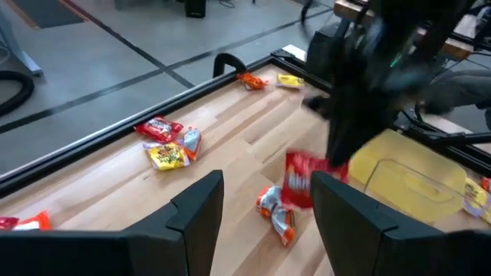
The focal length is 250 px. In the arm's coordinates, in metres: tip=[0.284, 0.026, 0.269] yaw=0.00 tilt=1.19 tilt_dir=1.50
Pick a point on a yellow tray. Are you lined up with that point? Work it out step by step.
Yellow tray: at (415, 179)
Going straight down, the gripper lands: below the picture
Error right in the picture: about 0.302 m
Error up in the picture: about 0.189 m
Picture right, in the arm's axes = (cos(yaw), sin(yaw)) = (cos(0.00), sin(0.00)) = (1.000, 0.000)
Picture up, in the arm's axes = (-sin(yaw), cos(yaw)) = (0.000, 1.000)
Move = error right * picture right + error up * picture up = 0.302 * (1.000, 0.000) + 0.189 * (0.000, 1.000) = (0.302, 0.189) m
New position = tip + move = (0.284, 0.026) + (0.302, 0.189) = (0.586, 0.215) m
Distance to move = sqrt(0.302^2 + 0.189^2) = 0.356 m
Lined up (within 0.02 m)? 0.356 >= 0.02, so no
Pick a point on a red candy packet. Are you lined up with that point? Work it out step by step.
Red candy packet: at (161, 129)
Going straight down, the gripper lands: below the picture
Error right in the picture: about -0.136 m
Error up in the picture: about 0.302 m
Picture right, in the arm's axes = (cos(yaw), sin(yaw)) = (cos(0.00), sin(0.00)) = (1.000, 0.000)
Picture up, in the arm's axes = (-sin(yaw), cos(yaw)) = (0.000, 1.000)
Move = error right * picture right + error up * picture up = -0.136 * (1.000, 0.000) + 0.302 * (0.000, 1.000) = (-0.136, 0.302) m
New position = tip + move = (0.284, 0.026) + (-0.136, 0.302) = (0.148, 0.328) m
Distance to move = sqrt((-0.136)^2 + 0.302^2) = 0.331 m
Lined up (within 0.02 m)? 0.331 >= 0.02, so no
